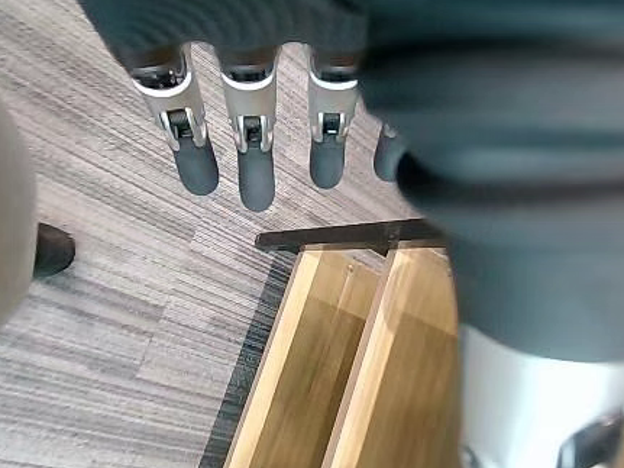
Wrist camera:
Looking at this photo, would you say point (47, 433) is nearer to the camera than point (342, 36)? Yes or no?
Answer: no
Looking at this photo, would you say point (239, 103) is nearer to the camera than point (241, 297)? Yes or no?
Answer: yes
Looking at this photo, would you say point (397, 281) is nearer to the camera than point (314, 289)? Yes or no?
Answer: yes
Distance, point (397, 281) to point (314, 289)? Measure in meters. Roughly is fine.
Answer: around 0.17 m
Estimate the camera's range to point (35, 467). Measure in meters. Roughly is fine.
Answer: around 0.47 m
What's the distance between point (241, 297) and point (342, 36)? Measure in meters. Roughly is fine.
Answer: around 0.61 m
Kindly provide the distance between point (35, 467) and point (239, 103). Measure in meters. Roughly is fine.
Answer: around 0.54 m
